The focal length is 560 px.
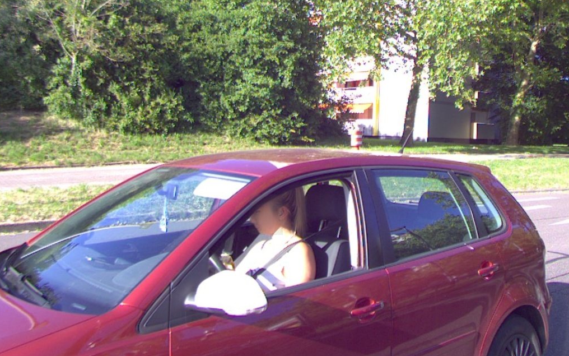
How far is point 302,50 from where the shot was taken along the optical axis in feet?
76.7

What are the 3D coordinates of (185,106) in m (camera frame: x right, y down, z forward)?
(-3.89, -2.72, 22.05)

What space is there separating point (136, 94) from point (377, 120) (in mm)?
30520

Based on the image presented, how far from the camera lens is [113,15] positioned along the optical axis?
60.6 ft

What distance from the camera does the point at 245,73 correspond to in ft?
72.9

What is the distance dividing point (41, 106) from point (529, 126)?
3163cm

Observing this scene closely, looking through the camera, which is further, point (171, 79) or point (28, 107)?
point (171, 79)

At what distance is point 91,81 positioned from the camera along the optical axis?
20.0 meters

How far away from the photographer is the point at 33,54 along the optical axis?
64.9 feet

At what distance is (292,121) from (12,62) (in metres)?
10.3

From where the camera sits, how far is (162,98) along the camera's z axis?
67.7 ft

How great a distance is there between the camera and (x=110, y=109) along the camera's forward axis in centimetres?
2009

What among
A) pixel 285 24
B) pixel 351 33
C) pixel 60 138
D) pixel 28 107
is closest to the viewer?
pixel 60 138

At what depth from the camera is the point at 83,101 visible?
63.9 ft

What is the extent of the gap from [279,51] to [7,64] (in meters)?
9.93

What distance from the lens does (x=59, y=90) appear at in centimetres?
1899

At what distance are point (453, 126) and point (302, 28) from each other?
2690cm

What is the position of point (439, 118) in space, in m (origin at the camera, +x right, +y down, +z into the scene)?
(12.89, -4.80, 45.26)

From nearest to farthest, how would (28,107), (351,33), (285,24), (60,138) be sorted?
1. (60,138)
2. (28,107)
3. (351,33)
4. (285,24)

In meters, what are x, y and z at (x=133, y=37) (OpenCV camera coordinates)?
(-5.41, -4.88, 19.97)

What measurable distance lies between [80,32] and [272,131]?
307 inches

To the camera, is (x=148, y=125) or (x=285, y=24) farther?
(x=285, y=24)

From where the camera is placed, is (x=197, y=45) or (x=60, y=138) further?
(x=197, y=45)
